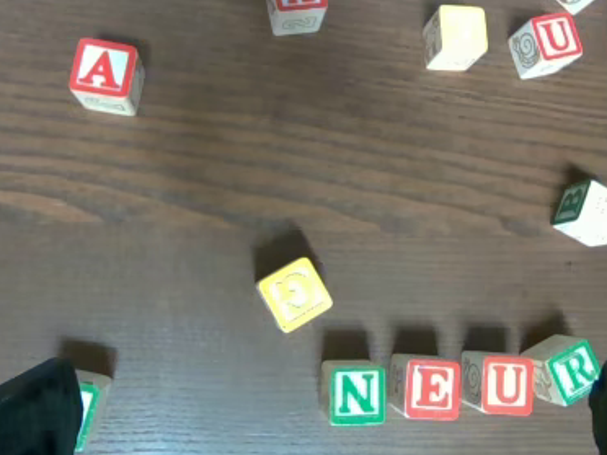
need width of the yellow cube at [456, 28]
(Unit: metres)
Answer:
0.038 metres
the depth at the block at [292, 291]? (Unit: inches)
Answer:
11.0 inches
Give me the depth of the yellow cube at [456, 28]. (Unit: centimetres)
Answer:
32.1 centimetres
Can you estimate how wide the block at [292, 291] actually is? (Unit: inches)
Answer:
1.2 inches
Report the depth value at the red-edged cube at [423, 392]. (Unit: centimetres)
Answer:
28.3 centimetres
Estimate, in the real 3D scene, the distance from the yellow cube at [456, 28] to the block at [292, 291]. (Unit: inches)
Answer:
7.3 inches
